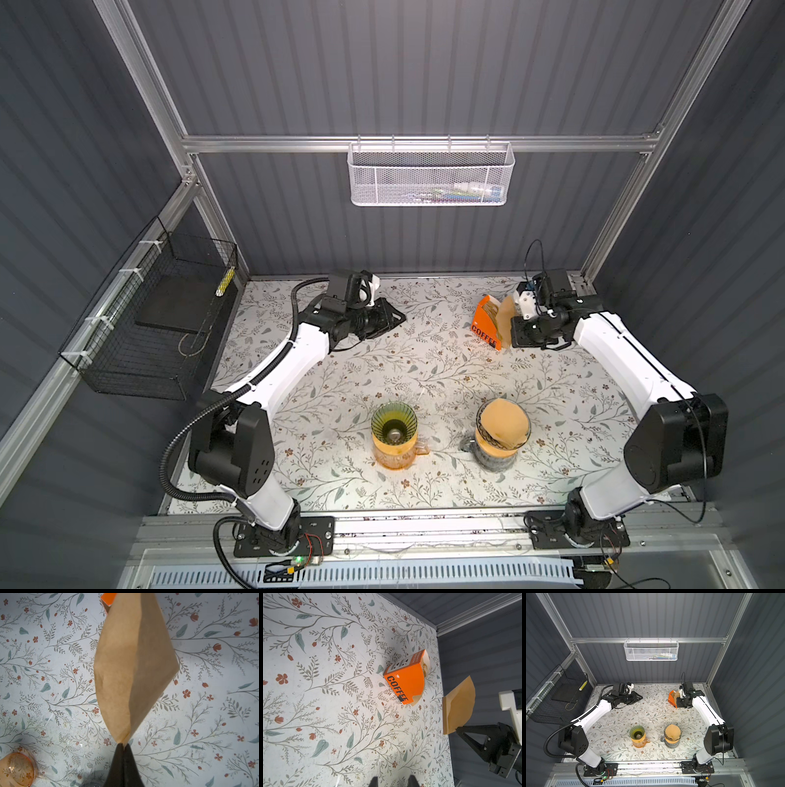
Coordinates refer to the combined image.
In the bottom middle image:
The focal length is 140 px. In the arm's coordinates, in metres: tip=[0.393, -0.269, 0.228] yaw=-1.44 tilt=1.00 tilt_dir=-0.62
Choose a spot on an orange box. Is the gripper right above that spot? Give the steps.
Orange box: at (406, 681)
Where the gripper would land: (299, 754)
Error right in the image ≈ 0.207 m
Error up in the image ≈ 0.153 m
Image right, in the arm's axes = (cos(yaw), sin(yaw)) = (cos(-1.44), sin(-1.44)) = (0.130, -0.991)
Image up, in the arm's axes = (-sin(yaw), cos(yaw)) = (0.991, 0.130)
Move = error right × image right + error up × image up = 0.207 × (0.130, -0.991) + 0.153 × (0.991, 0.130) = (0.179, -0.185) m
Target = tip + move = (0.393, -0.269) + (0.179, -0.185) = (0.572, -0.454) m
Distance to move = √(0.179² + (-0.185)²) = 0.257 m
Lined up (within 0.02 m)? 0.257 ≥ 0.02, so no
